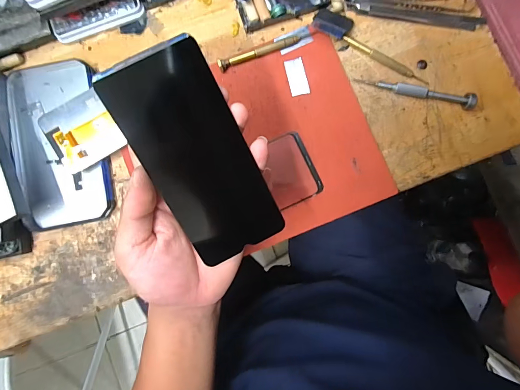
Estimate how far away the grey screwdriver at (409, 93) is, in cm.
34.6
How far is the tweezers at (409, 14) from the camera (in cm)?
35.5
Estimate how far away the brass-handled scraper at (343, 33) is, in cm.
35.4
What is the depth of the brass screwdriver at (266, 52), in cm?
35.3
